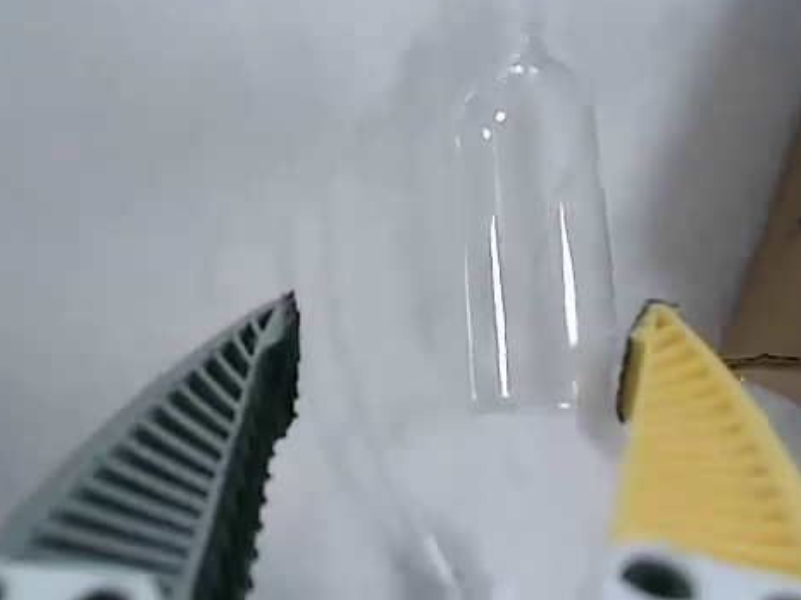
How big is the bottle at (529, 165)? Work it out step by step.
True size ≈ 11.3 cm
Edges: (520, 30), (547, 407)
Apparent size = √((547 − 520)² + (407 − 30)²) = 378 px
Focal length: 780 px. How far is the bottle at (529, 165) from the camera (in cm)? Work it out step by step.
Distance from the camera = focal length × true size / apparent size = 780 × 11.3 / 378 = 23.3 cm
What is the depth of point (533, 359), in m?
0.222
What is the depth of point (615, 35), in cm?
24.3
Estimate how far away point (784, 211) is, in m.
0.221
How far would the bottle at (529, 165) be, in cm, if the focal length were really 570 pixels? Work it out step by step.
Distance from the camera = focal length × true size / apparent size = 570 × 11.3 / 378 = 17.0 cm
